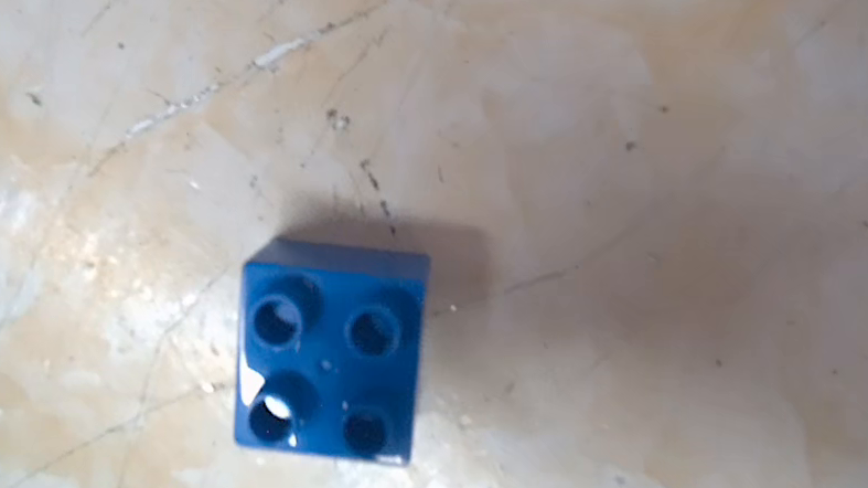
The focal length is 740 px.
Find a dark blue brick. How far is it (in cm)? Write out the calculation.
Location: (335, 306)
Edges: (240, 340), (418, 360)
Span in pixels = sqrt((418 - 240)^2 + (360 - 340)^2) = 179 px
Physical span ≈ 3.1 cm
Distance = focal length * physical span / span in pixels = 740 * 3.1 / 179 = 12.8 cm
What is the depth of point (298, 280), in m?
0.127
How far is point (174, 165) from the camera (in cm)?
14.5
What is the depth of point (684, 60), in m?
0.136
